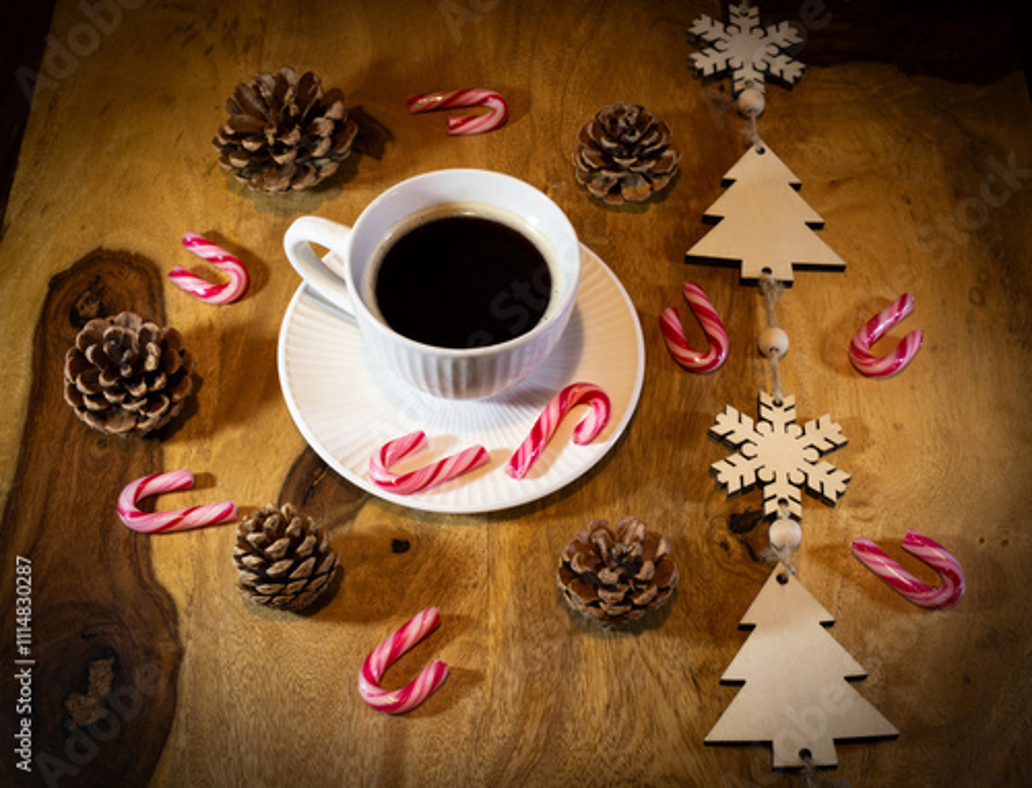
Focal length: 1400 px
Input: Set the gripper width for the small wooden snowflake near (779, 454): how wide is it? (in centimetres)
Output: approx. 6.0cm
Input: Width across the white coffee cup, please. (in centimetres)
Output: approx. 8.6cm
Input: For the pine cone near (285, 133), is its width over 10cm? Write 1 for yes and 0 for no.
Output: 0
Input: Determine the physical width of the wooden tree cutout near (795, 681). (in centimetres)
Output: approx. 7.4cm
